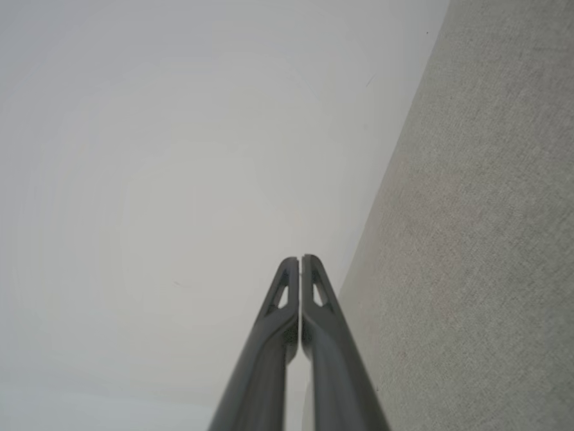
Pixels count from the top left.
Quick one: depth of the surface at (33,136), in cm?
About 52.3cm
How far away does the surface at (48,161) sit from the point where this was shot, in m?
About 0.550m
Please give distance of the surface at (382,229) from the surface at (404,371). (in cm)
About 15.4cm
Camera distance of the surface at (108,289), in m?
About 0.707m
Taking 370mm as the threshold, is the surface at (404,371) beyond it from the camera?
No
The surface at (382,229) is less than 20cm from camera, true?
No
